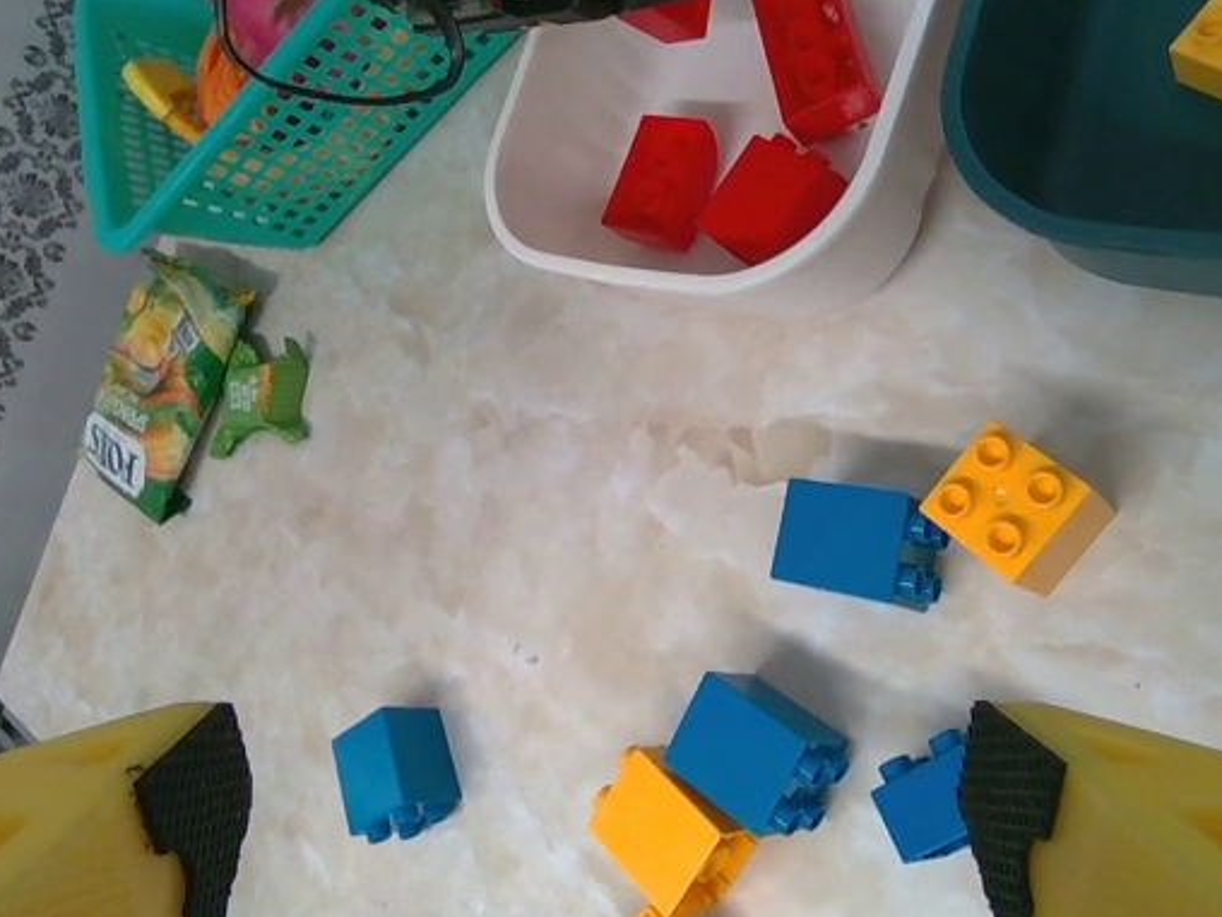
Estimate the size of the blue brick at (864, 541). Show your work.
Real span ≈ 4.8 cm
Endpoints: (779, 523), (937, 557)
Apparent span = √((937 - 779)² + (557 - 523)²) = 162 px
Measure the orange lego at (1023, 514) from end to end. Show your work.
Real span ≈ 4.3 cm
Endpoints: (956, 460), (1078, 558)
Apparent span = √((1078 - 956)² + (558 - 460)²) = 156 px
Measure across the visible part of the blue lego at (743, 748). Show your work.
Real span ≈ 5.0 cm
Endpoints: (687, 711), (825, 803)
Apparent span = √((825 - 687)² + (803 - 711)²) = 166 px
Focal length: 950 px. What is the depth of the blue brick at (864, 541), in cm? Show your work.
Distance from the camera = focal length · real span / apparent span = 950 · 4.8 / 162 = 28.1 cm
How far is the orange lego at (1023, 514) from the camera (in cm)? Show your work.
Distance from the camera = focal length · real span / apparent span = 950 · 4.3 / 156 = 26.2 cm
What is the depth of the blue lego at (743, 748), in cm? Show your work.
Distance from the camera = focal length · real span / apparent span = 950 · 5.0 / 166 = 28.6 cm
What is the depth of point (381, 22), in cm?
42.7
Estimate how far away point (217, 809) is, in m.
0.087
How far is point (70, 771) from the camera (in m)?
0.074
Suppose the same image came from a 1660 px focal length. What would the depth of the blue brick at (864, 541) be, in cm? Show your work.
Distance from the camera = focal length · real span / apparent span = 1660 · 4.8 / 162 = 49.2 cm
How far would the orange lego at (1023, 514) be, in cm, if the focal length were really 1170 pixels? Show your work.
Distance from the camera = focal length · real span / apparent span = 1170 · 4.3 / 156 = 32.2 cm
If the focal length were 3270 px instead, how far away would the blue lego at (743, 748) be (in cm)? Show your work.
Distance from the camera = focal length · real span / apparent span = 3270 · 5.0 / 166 = 98.5 cm
